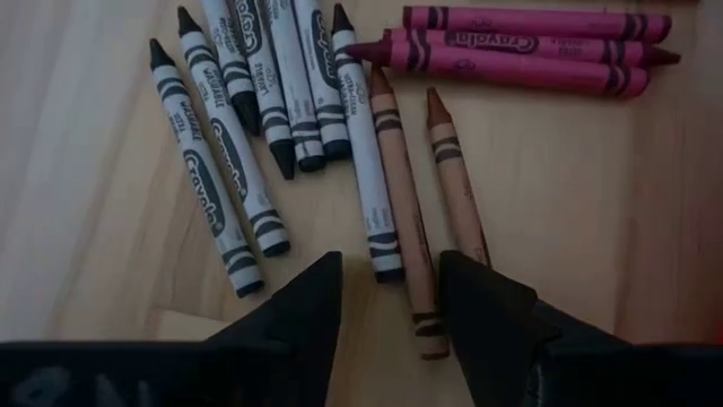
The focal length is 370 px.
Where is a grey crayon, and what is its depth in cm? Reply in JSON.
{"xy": [240, 261], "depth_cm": 10.7}
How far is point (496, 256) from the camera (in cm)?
10.9
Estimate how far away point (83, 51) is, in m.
0.127
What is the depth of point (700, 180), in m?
0.110
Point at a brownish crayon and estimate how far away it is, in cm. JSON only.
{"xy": [433, 343], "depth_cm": 10.1}
